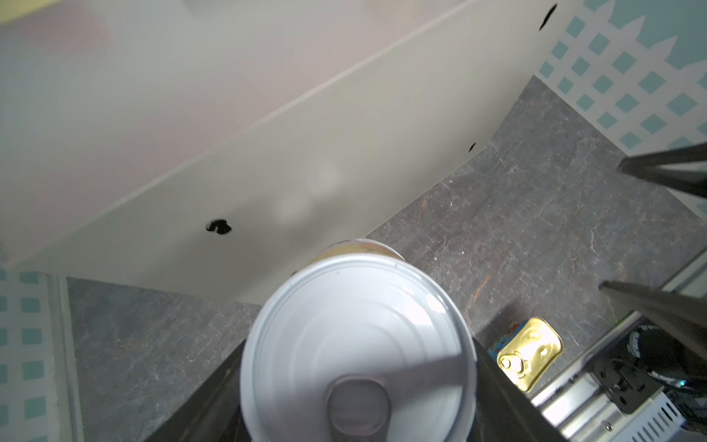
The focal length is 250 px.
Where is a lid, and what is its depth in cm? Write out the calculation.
Location: (359, 321)
Edges: (245, 347), (473, 347)
Apparent size = 473 - 245 = 228 px
Actual size: about 7.1 cm
Distance from the camera = focal length * actual size / apparent size = 250 * 7.1 / 228 = 7.8 cm
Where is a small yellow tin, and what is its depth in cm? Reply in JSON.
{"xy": [524, 360], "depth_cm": 35.5}
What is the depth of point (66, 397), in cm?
42.0
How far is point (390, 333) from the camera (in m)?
0.078
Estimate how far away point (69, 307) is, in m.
0.461
